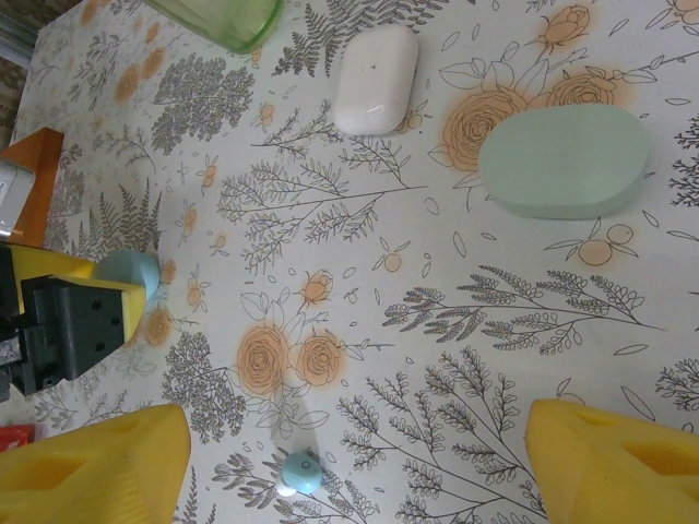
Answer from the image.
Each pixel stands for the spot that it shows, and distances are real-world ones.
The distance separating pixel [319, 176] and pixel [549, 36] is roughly 14 cm.
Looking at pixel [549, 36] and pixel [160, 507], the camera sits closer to pixel [160, 507].
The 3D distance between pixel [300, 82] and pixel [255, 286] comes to 14 cm.
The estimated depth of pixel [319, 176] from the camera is 25 cm.
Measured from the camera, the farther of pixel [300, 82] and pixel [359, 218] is pixel [300, 82].
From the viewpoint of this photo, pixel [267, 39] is 31 cm away.
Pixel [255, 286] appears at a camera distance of 26 cm.
